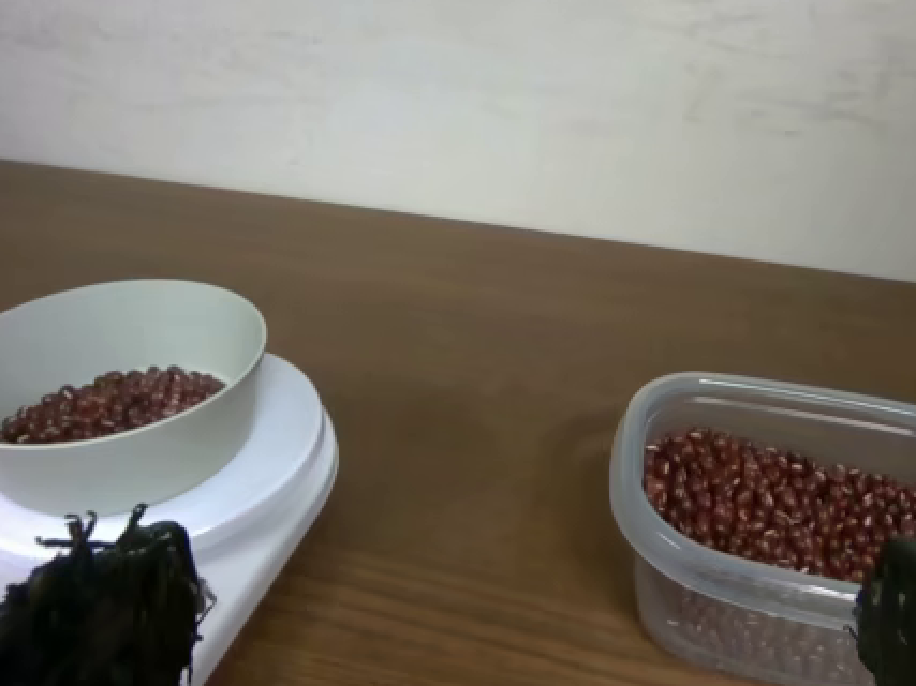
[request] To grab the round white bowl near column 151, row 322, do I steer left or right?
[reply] Left.
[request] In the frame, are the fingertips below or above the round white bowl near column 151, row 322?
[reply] Below.
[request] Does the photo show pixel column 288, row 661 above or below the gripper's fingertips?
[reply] Below.
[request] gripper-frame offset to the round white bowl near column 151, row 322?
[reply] 186 mm left / 71 mm down / 223 mm forward.
